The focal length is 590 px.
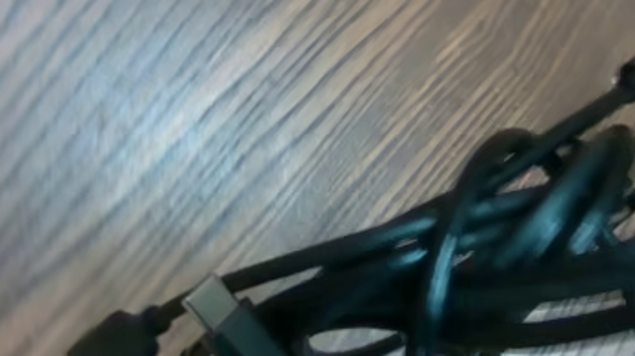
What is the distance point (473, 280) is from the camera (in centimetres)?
9.3

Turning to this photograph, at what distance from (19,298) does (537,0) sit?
24.6 centimetres

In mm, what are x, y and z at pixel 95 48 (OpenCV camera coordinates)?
(-80, -47, 231)

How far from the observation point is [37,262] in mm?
220

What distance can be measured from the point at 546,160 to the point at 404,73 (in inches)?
6.20

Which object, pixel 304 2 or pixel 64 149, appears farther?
pixel 304 2

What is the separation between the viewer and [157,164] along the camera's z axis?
0.23m

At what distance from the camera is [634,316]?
8.3 cm

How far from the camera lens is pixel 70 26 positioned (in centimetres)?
23.0

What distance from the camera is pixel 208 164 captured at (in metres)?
0.23

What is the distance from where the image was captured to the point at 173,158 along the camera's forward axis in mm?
233

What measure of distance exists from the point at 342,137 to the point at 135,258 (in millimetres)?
93

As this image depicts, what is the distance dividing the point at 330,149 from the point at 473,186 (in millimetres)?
149

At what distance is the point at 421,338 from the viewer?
9.5cm

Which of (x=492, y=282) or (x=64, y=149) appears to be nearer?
(x=492, y=282)

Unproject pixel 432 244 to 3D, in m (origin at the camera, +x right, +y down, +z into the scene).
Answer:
(0.019, 0.011, 0.096)

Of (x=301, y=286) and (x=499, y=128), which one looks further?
(x=499, y=128)

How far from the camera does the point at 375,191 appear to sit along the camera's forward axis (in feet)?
0.81

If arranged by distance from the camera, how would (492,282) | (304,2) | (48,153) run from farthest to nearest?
(304,2), (48,153), (492,282)

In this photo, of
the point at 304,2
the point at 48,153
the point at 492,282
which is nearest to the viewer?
the point at 492,282

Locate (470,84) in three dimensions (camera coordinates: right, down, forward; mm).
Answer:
(68, -41, 260)

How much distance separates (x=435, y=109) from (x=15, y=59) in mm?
160
